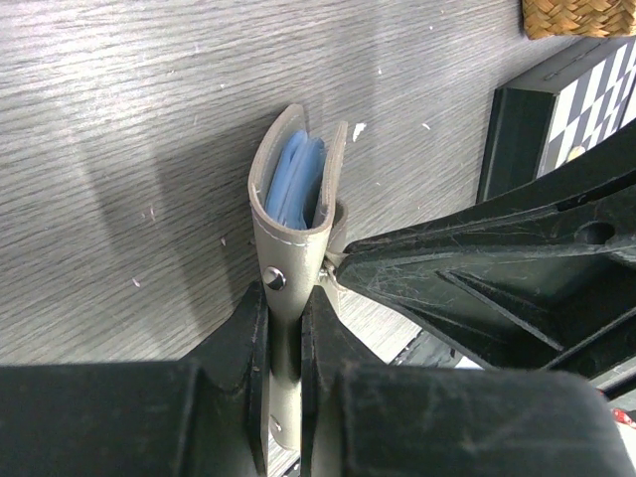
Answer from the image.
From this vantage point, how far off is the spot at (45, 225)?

The spot at (45, 225) sits about 0.105 meters away.

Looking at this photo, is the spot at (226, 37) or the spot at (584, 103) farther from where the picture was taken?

The spot at (584, 103) is deeper.

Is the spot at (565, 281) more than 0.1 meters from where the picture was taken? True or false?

True.

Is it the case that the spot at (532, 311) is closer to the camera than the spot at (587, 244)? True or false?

False.

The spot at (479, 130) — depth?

Its depth is about 0.304 meters.

